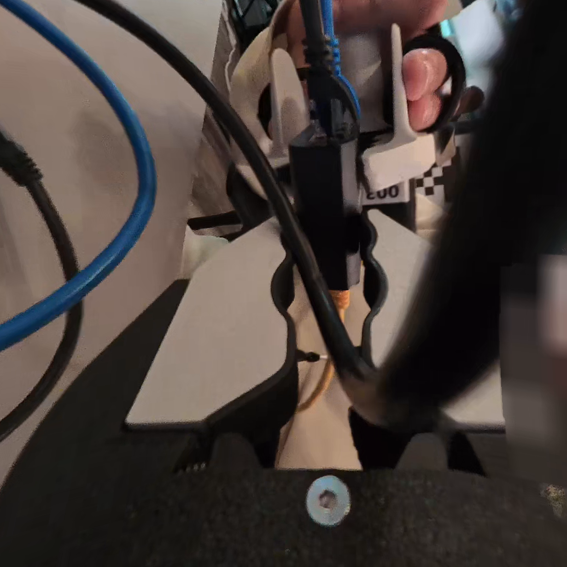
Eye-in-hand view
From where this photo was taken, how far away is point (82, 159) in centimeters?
About 25.2 centimetres.

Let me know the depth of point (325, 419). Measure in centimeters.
About 40.8 centimetres.

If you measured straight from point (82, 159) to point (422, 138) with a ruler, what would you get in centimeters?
About 21.7 centimetres.

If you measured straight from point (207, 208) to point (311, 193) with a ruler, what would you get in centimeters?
About 165.1 centimetres.

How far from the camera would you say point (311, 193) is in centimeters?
About 11.1 centimetres.

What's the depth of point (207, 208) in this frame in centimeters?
About 169.5 centimetres.

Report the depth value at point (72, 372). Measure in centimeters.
About 23.9 centimetres.

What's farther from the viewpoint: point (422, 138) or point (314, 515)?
Point (422, 138).

